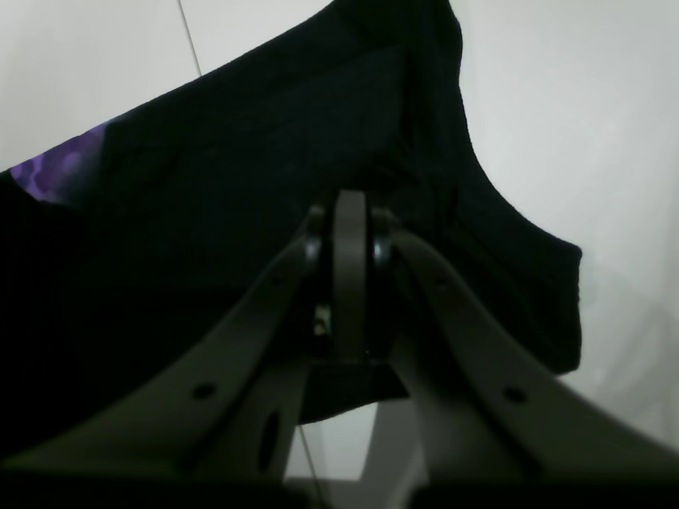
**The point at x=357, y=227 is how far from the camera?**
100 millimetres.

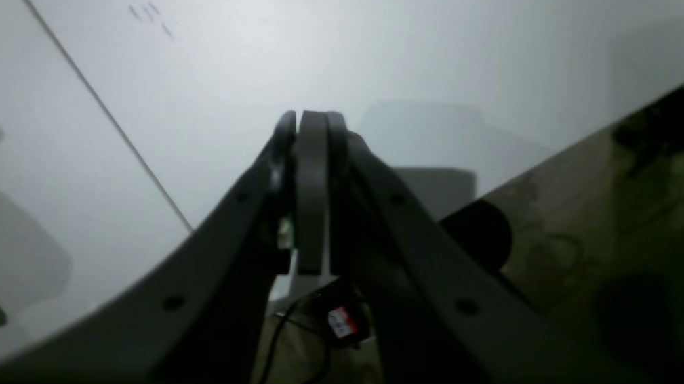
**The point at x=487, y=292 is how far from the camera?**
63 millimetres.

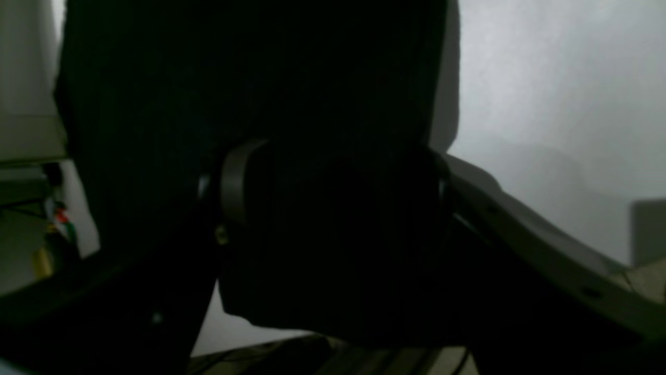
**The point at x=13, y=148 is how far from the camera?**
544 millimetres.

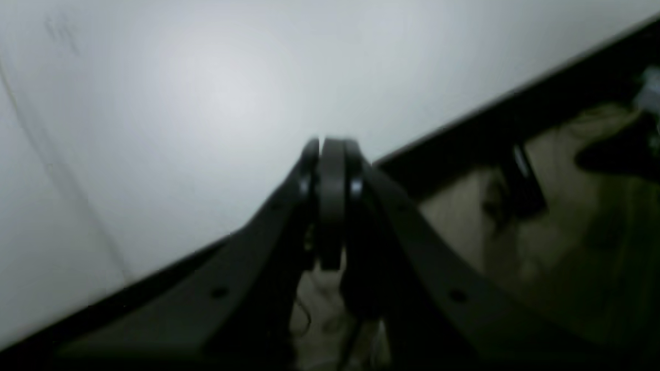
**The point at x=4, y=171 is how far from the camera?**
139 millimetres.

